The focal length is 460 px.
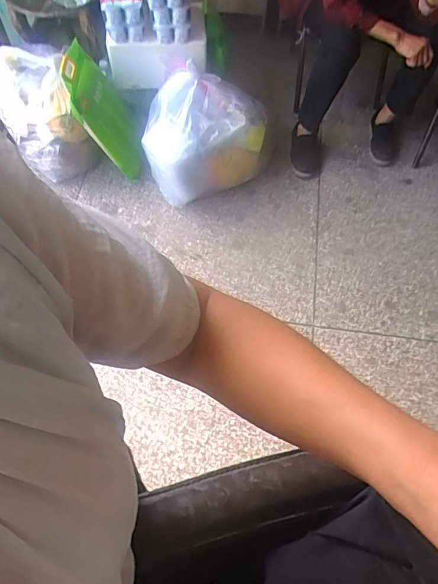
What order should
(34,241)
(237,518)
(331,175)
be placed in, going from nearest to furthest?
(34,241)
(237,518)
(331,175)

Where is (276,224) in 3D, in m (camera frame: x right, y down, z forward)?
(0.200, -0.238, 1.615)

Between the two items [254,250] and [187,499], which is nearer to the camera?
[187,499]

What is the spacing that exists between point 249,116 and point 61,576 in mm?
1463

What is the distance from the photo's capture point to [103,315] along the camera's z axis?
27.7cm

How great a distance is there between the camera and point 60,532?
0.719 feet

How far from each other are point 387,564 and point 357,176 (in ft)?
5.097

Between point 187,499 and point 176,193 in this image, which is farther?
point 176,193

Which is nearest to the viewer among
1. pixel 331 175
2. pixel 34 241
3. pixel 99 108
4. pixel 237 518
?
pixel 34 241

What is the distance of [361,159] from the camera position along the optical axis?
69.10 inches

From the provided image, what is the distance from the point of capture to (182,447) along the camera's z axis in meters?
1.293

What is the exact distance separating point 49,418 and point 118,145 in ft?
4.824

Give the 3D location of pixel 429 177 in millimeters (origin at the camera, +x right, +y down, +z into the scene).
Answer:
(794, -432, 1735)

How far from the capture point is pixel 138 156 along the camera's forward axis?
1.589 m

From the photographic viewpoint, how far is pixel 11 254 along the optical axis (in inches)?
8.60

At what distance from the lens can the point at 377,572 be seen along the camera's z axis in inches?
15.70

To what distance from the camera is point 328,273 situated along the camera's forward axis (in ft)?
5.105

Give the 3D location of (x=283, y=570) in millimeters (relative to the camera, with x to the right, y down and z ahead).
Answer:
(62, 264, 437)

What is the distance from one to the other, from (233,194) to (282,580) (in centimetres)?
136.7

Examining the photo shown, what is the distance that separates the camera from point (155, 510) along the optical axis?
45.7 centimetres

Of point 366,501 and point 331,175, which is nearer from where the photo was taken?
point 366,501

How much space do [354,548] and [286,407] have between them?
226mm

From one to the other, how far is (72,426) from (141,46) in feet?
5.165
